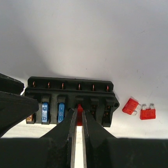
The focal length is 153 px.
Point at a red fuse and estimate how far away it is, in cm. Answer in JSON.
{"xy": [80, 108], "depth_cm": 14.5}
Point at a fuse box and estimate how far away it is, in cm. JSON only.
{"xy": [71, 93], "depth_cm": 15.4}
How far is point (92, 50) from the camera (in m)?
0.16
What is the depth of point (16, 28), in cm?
15.3
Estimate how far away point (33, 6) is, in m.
0.15
